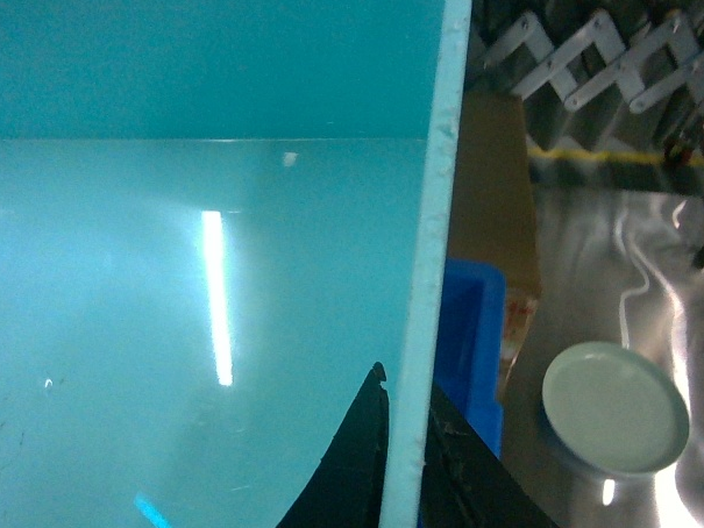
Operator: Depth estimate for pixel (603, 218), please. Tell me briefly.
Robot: Its depth is about 0.91 meters.
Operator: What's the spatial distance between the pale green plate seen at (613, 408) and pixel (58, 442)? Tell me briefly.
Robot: ~0.68 meters
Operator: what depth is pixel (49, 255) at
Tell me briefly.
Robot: Depth: 0.20 meters.
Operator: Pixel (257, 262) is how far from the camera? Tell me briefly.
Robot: Maybe 0.17 meters.
